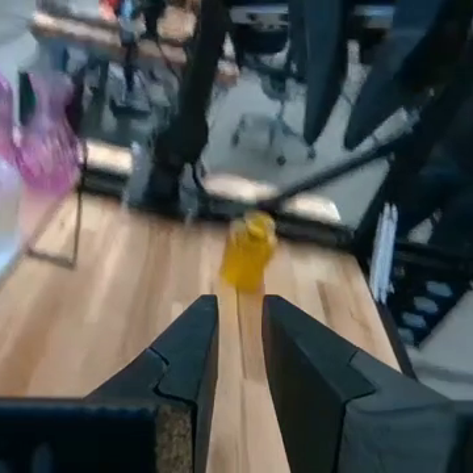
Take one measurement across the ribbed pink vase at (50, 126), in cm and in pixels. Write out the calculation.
True size ≈ 11.2 cm
Endpoints: (47, 190), (53, 72)
Size in the image = √((53 − 47)² + (190 − 72)²) = 118 px
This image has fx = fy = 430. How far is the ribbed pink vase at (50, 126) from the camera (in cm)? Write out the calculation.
Distance from the camera = focal length × true size ÷ size in the image = 430 × 11.2 ÷ 118 = 40.8 cm
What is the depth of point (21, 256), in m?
0.36
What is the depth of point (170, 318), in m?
0.54
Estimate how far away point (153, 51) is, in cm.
155.6
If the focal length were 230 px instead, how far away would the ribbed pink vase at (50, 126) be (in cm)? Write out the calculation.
Distance from the camera = focal length × true size ÷ size in the image = 230 × 11.2 ÷ 118 = 21.8 cm
